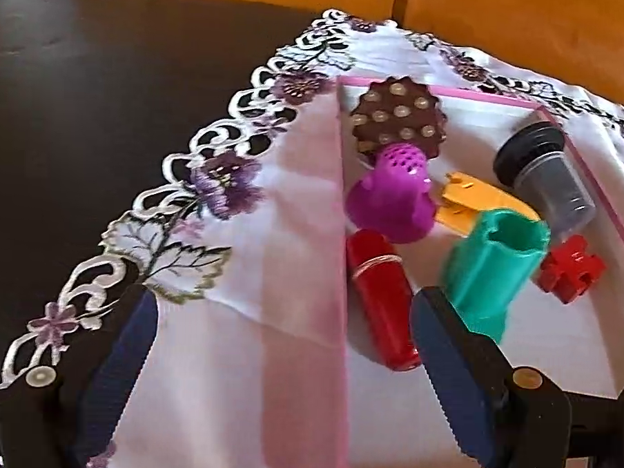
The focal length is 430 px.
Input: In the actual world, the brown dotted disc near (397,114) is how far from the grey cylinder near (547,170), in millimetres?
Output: 103 millimetres
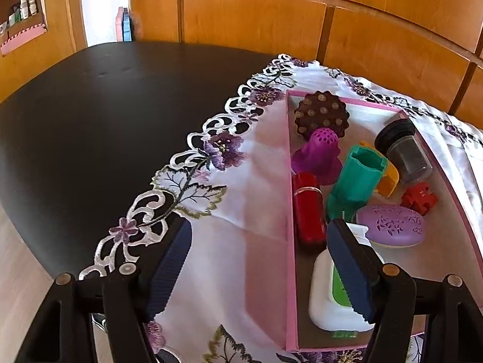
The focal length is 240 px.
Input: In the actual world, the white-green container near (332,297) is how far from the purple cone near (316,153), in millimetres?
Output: 142 millimetres
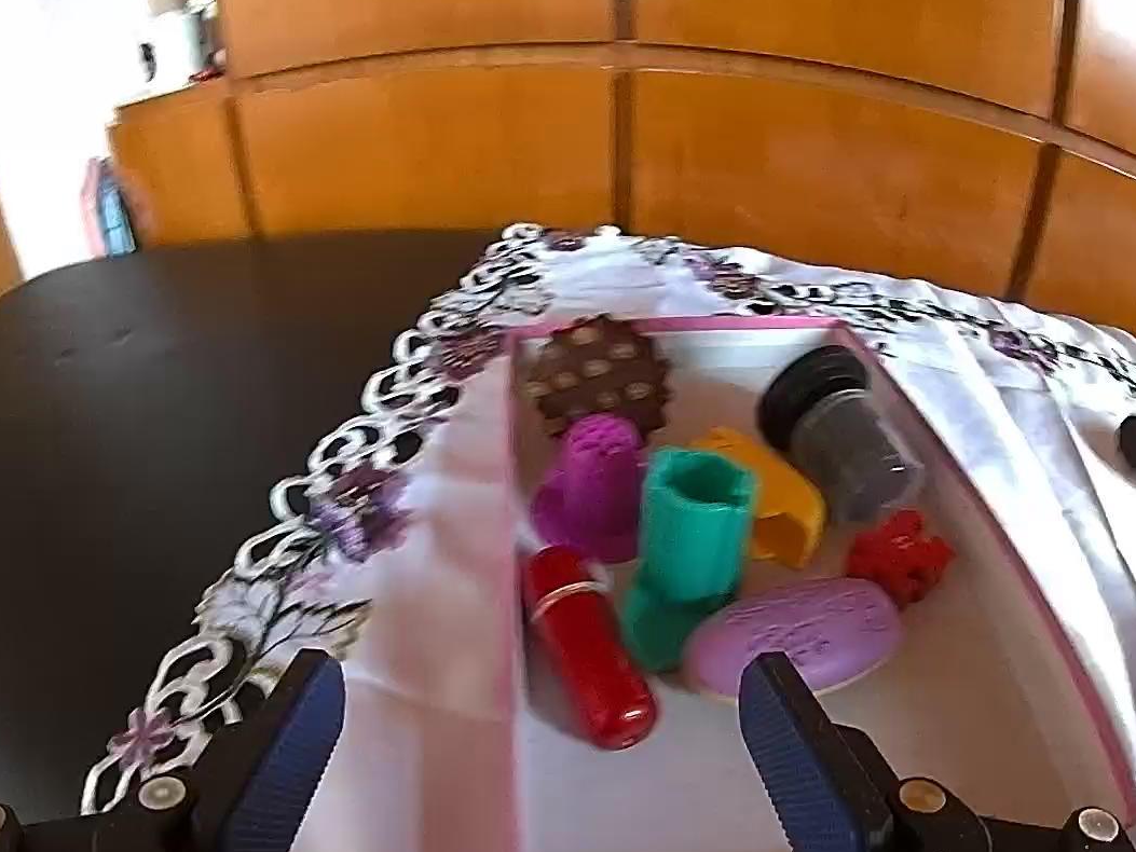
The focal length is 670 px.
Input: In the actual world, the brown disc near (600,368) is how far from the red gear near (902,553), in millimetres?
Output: 144 millimetres
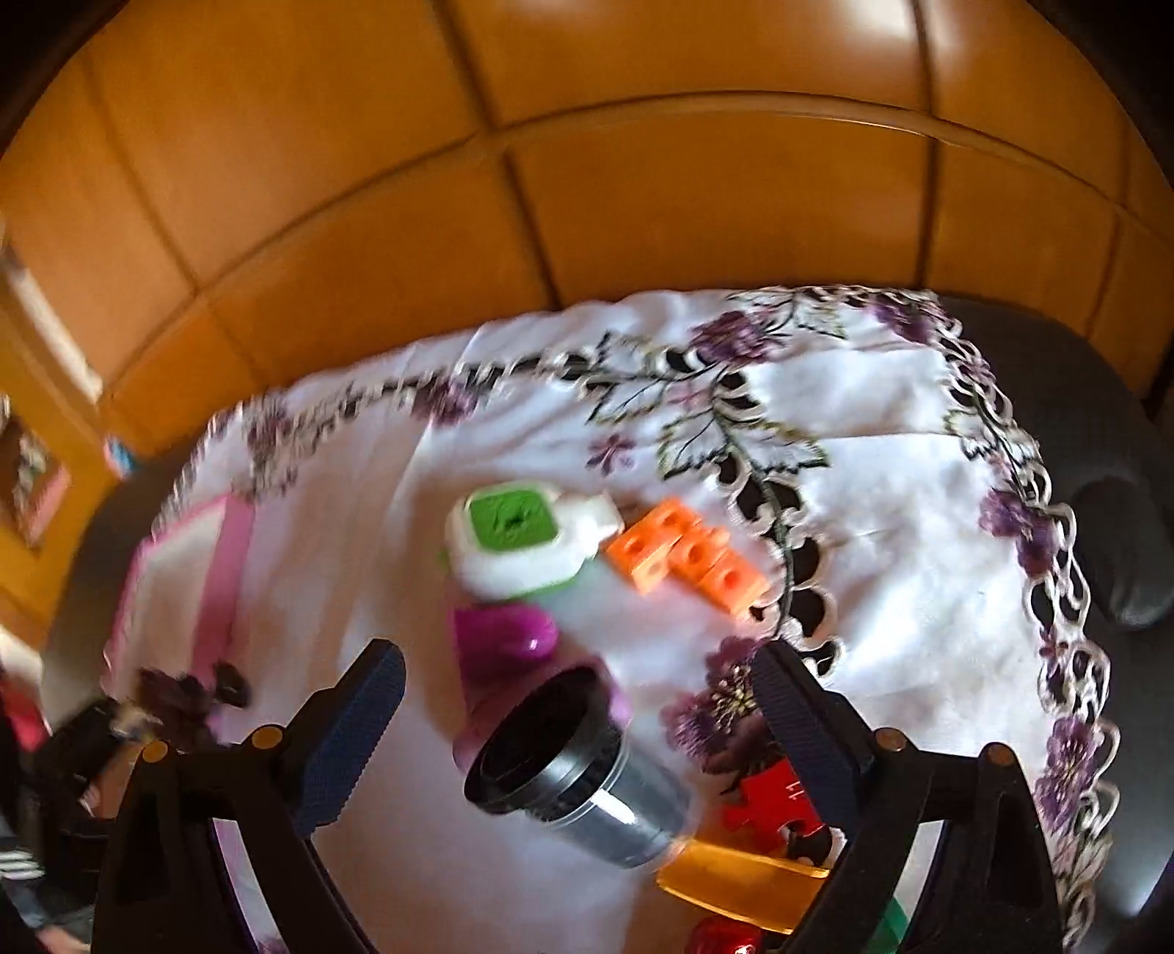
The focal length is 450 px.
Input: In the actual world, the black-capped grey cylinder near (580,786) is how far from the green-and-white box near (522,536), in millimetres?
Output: 105 millimetres
